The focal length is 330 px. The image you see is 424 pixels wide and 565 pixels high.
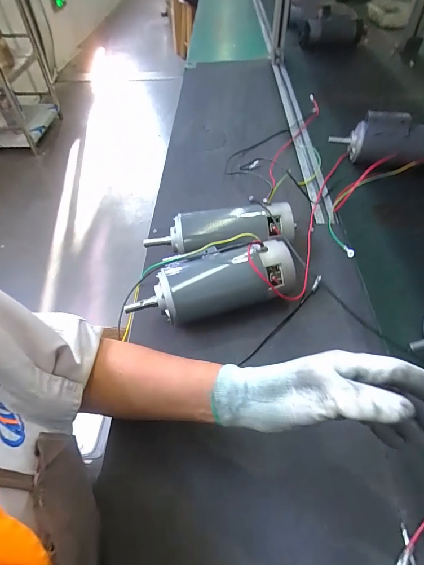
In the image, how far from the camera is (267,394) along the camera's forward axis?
26.0 cm

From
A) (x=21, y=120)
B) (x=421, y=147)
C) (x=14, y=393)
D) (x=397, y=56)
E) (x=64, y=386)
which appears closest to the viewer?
(x=14, y=393)

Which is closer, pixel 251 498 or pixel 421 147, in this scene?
pixel 251 498

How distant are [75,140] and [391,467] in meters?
2.712

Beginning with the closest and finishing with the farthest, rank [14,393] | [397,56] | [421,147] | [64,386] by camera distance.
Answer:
[14,393]
[64,386]
[421,147]
[397,56]

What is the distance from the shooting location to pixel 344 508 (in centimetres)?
32.0

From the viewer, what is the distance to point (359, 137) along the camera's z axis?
26.89 inches

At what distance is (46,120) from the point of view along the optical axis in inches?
92.43

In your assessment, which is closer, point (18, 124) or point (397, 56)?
point (397, 56)

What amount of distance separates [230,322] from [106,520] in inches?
10.31

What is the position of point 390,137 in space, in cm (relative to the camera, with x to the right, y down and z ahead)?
(36.7, -29.8, 67.2)

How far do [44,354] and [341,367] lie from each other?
237 mm

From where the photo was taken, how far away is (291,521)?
1.043 feet

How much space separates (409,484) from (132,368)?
0.988 ft

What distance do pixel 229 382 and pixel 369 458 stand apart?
18.9cm

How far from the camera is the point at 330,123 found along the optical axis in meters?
1.027

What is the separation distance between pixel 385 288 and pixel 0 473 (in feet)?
1.714

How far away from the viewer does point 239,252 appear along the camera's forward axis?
0.449 m

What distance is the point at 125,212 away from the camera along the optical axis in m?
1.825

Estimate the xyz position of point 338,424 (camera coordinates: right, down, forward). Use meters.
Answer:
(0.138, 0.155, 0.357)

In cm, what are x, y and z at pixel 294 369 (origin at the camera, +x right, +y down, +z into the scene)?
(6.7, 7.0, 26.4)

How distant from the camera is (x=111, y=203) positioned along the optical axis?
6.461 feet

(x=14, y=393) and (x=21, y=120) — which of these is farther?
(x=21, y=120)
